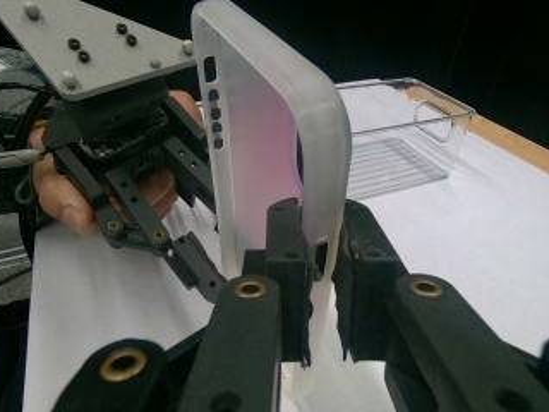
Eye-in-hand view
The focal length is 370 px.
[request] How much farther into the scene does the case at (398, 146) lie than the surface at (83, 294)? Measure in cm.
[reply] 17.4
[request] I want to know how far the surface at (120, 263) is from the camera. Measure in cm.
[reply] 28.2
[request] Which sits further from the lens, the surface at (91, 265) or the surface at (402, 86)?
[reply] surface at (402, 86)
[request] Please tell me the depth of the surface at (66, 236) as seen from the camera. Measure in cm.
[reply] 30.3
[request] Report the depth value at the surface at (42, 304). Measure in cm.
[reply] 25.1
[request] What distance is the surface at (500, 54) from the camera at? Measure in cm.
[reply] 140.2
